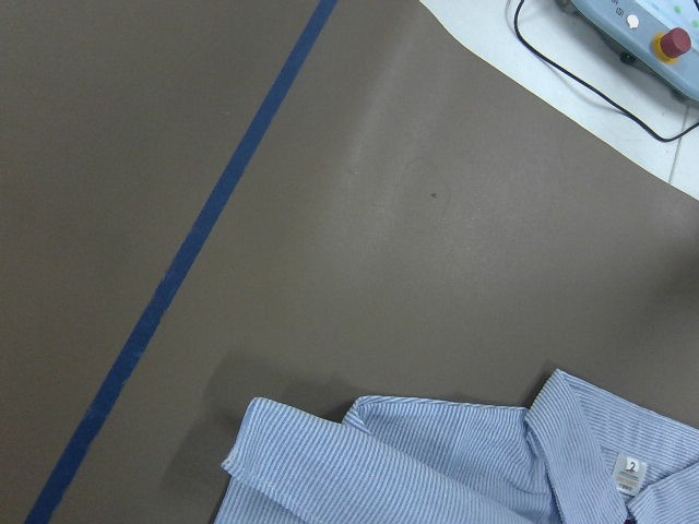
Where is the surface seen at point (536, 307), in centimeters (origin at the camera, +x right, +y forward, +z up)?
(12.9, 35.1, -2.9)

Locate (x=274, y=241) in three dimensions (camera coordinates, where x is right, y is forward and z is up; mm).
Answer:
(-44, 299, 14)

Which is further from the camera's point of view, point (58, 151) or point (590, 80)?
point (590, 80)

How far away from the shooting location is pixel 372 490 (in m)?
0.263

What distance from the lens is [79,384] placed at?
25.4cm

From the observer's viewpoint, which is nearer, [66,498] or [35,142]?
[66,498]

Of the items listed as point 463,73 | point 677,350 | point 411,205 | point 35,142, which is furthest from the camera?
point 677,350

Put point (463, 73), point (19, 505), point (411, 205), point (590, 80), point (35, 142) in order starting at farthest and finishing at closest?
point (590, 80) > point (463, 73) > point (411, 205) > point (35, 142) > point (19, 505)

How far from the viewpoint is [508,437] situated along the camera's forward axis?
32.7 centimetres

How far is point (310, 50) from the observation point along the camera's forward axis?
1.073 feet

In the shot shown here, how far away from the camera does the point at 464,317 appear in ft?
1.088

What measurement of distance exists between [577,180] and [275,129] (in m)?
0.229

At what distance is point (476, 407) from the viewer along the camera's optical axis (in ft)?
1.052

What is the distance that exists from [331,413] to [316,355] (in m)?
0.034

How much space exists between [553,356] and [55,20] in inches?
14.52

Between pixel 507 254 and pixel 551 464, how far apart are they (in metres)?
0.140

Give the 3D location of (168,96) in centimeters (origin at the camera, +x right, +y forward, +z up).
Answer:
(-10.4, 29.2, 9.7)

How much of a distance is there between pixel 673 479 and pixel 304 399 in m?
0.277

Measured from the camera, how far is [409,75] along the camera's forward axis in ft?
1.144

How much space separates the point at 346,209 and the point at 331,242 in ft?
0.080

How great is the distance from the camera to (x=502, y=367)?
1.100ft

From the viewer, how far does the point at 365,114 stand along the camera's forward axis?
33.3cm

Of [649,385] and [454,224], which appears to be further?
[649,385]
